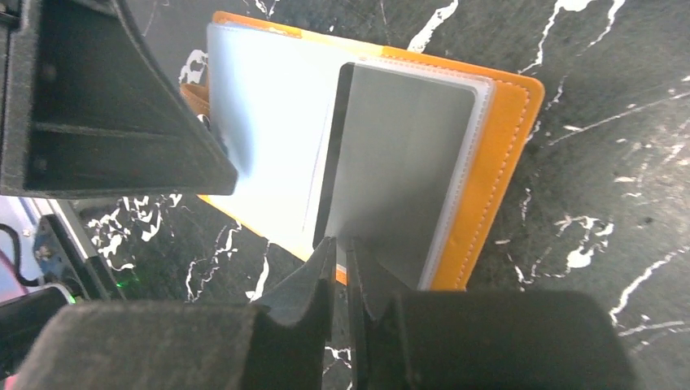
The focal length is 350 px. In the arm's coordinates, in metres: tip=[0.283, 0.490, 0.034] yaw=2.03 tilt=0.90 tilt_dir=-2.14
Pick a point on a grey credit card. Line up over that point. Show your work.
Grey credit card: pixel (401, 111)
Going straight down, the gripper lands at: (356, 237)
Error right in the image ≈ 0.027 m
Error up in the image ≈ 0.054 m
Image right, in the arm's axes = (cos(yaw), sin(yaw)) = (cos(2.03), sin(2.03)) = (-0.443, 0.896)
Image up, in the arm's axes = (-sin(yaw), cos(yaw)) = (-0.896, -0.443)
Move = error right · image right + error up · image up = 0.027 · (-0.443, 0.896) + 0.054 · (-0.896, -0.443) = (-0.060, 0.000) m
New position = tip + move = (0.283, 0.490) + (-0.060, 0.000) = (0.223, 0.490) m
Length of the move = √((-0.060)² + 0.000²) = 0.060 m
Lined up before the move (within 0.02 m)? 0.060 ≥ 0.02, so no
